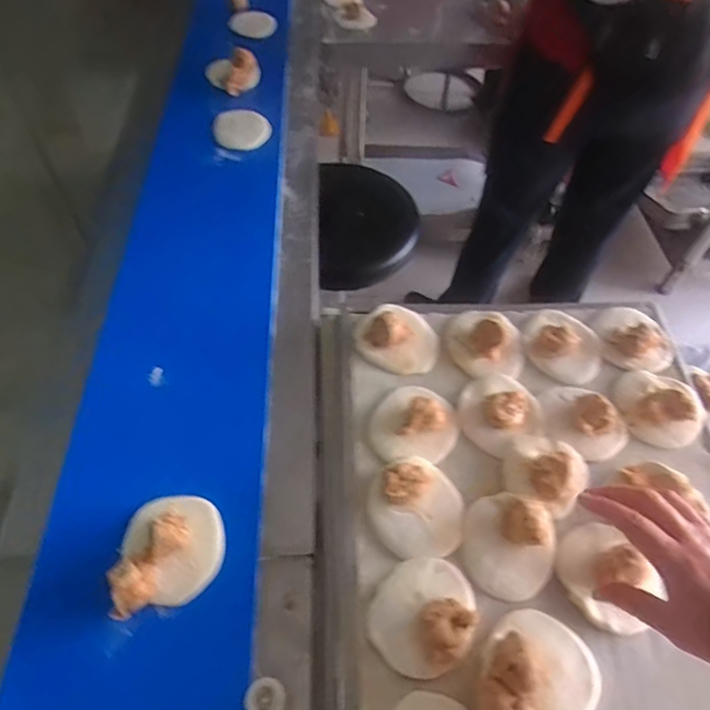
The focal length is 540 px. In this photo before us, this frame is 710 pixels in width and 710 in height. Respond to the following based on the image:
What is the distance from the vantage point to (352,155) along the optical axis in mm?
1522

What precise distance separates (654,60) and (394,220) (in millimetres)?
517

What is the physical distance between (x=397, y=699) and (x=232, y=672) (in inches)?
5.49

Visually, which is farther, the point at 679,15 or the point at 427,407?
the point at 679,15

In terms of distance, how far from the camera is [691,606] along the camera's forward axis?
1.234ft

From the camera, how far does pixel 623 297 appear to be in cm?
174.8

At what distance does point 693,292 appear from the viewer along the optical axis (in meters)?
1.835

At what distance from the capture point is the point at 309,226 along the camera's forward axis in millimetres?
773

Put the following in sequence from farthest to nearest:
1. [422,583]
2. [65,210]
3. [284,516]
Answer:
[65,210] → [284,516] → [422,583]

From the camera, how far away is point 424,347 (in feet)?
2.046

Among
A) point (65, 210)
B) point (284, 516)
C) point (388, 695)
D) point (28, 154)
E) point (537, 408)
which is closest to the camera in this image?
point (388, 695)

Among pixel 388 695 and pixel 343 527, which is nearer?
pixel 388 695

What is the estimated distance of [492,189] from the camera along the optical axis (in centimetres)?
128.7

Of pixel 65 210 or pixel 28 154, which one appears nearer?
pixel 28 154

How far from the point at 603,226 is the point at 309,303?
3.677 feet

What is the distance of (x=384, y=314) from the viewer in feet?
1.993

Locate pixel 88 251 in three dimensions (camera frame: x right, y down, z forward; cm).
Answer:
(-58.2, -22.5, 117.9)

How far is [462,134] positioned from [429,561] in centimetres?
226.1

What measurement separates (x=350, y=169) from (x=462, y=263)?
1.759ft

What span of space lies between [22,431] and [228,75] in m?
1.044

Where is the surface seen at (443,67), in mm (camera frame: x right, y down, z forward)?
(391, -1265, 2378)

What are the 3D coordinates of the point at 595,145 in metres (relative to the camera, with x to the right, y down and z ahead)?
(0.526, -0.457, 1.181)

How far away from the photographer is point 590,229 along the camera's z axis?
149.3 cm
